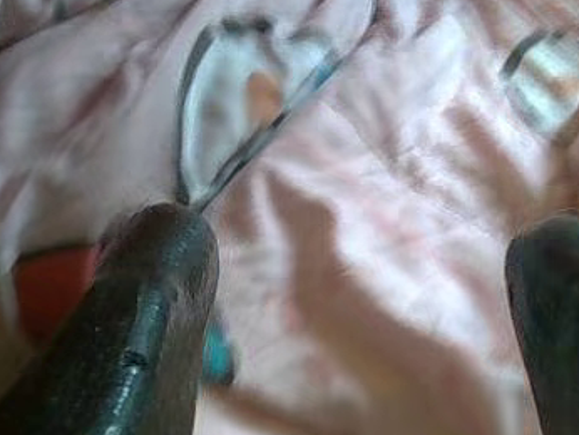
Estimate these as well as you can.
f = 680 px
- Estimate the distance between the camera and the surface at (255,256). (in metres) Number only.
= 0.304
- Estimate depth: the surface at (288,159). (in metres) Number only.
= 0.342
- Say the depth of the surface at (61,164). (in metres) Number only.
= 0.298
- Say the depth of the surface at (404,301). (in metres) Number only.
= 0.300
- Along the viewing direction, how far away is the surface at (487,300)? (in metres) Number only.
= 0.327
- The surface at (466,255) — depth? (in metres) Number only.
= 0.347
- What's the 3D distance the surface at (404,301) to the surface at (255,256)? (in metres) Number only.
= 0.070
